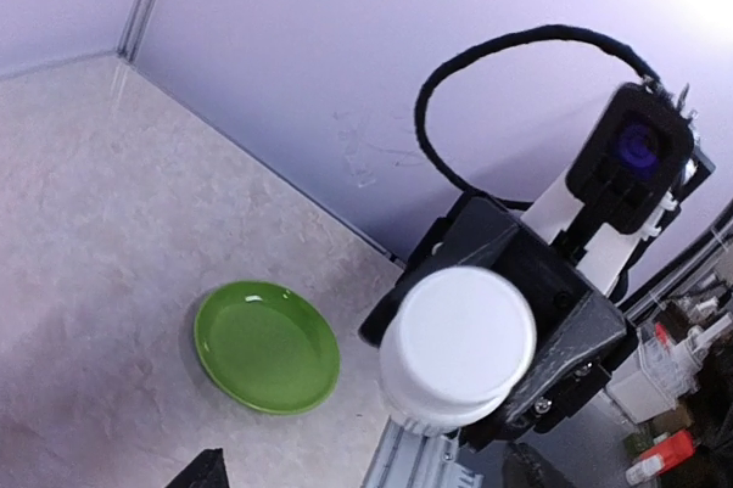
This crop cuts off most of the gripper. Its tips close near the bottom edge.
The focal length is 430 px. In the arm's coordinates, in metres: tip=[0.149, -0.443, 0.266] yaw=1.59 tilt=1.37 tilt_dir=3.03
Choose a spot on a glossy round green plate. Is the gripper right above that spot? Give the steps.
Glossy round green plate: pixel (266, 345)
Where the gripper would land: (365, 470)
Gap right in the image ≈ 0.036 m (as if seen from straight overhead; perspective puts the point's pixel left of the landing spot)
Gap up in the image ≈ 0.223 m
Image right, in the arm's axes = (cos(yaw), sin(yaw)) = (cos(1.59), sin(1.59)) = (-0.019, 1.000)
Image up, in the arm's axes = (-sin(yaw), cos(yaw)) = (-1.000, -0.019)
Move = gap right × image right + gap up × image up = 0.036 × (-0.019, 1.000) + 0.223 × (-1.000, -0.019) = (-0.224, 0.032) m
New position = tip + move = (0.149, -0.443) + (-0.224, 0.032) = (-0.075, -0.411) m
Distance to move = √((-0.224)² + 0.032²) = 0.226 m
Lined up (within 0.02 m)? 0.226 ≥ 0.02, so no
